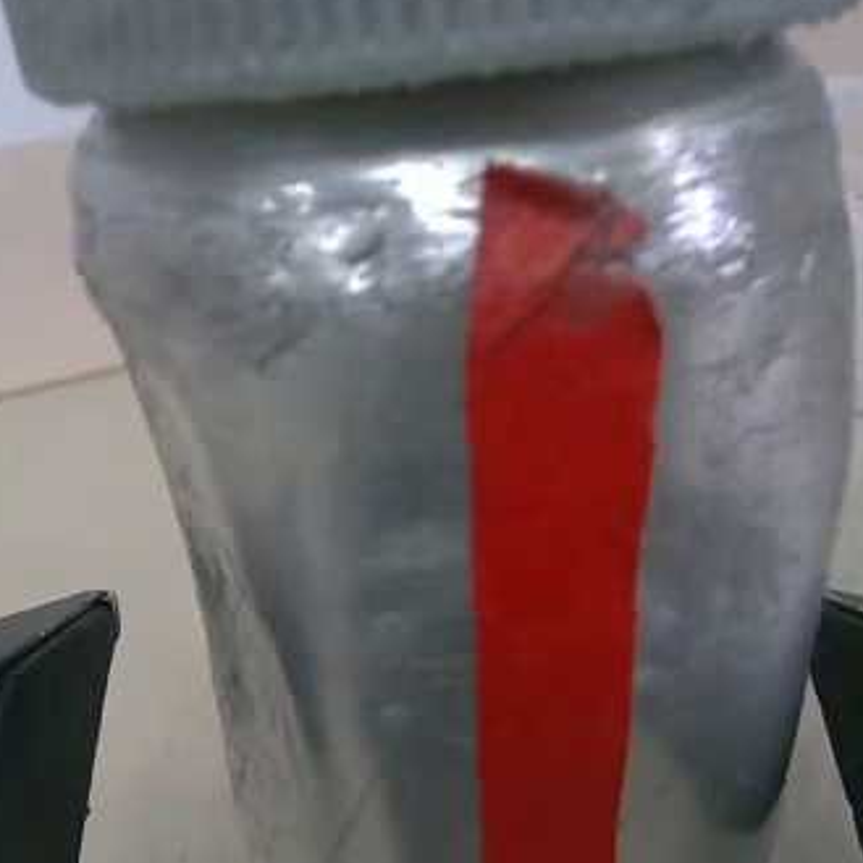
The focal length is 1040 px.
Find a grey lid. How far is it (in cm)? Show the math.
Location: (116, 19)
Edge pixels: (11, 23), (788, 23)
Apparent size = 788 - 11 = 777 px
Physical size: about 4.2 cm
Depth = focal length * physical size / apparent size = 1040 * 4.2 / 777 = 5.6 cm
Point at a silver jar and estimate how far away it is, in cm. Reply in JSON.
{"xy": [274, 253], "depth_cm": 5.4}
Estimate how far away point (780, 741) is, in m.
0.07
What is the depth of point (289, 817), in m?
0.07
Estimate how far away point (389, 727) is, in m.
0.06
